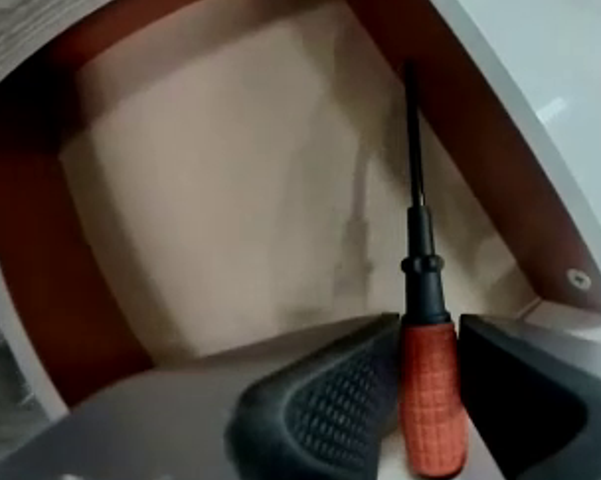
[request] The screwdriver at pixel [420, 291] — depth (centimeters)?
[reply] About 11.3 cm
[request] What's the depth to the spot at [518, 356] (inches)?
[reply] About 2.6 in
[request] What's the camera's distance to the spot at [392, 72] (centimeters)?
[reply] About 13.0 cm
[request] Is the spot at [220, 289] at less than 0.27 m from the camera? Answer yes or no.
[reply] Yes
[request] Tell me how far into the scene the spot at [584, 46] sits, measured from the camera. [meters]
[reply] About 0.652 m
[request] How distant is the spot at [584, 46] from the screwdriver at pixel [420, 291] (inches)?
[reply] About 56.6 in
